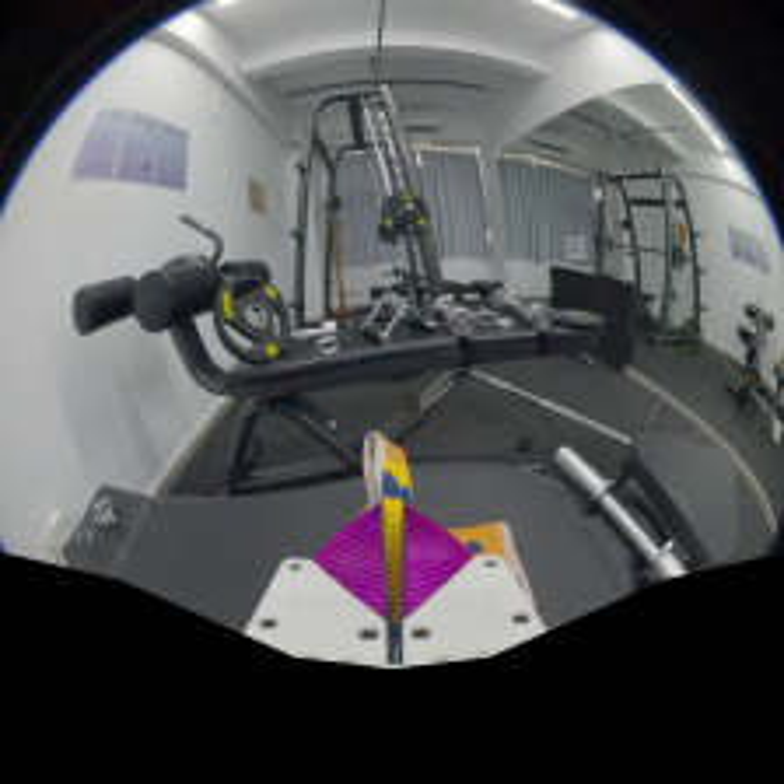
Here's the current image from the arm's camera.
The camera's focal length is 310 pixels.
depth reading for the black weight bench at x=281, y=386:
74.4 centimetres.
